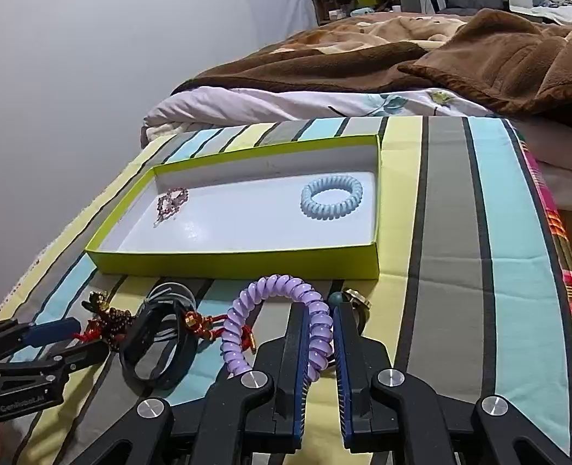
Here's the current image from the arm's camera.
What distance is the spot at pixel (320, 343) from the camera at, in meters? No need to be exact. 0.12 meters
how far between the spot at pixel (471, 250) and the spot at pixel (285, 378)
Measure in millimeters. 187 millimeters
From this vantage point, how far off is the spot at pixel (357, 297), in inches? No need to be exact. 8 inches
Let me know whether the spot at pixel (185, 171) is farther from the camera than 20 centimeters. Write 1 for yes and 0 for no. 1
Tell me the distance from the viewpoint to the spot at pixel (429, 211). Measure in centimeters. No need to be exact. 25 centimeters
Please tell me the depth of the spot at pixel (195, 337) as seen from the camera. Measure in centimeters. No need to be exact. 21 centimeters
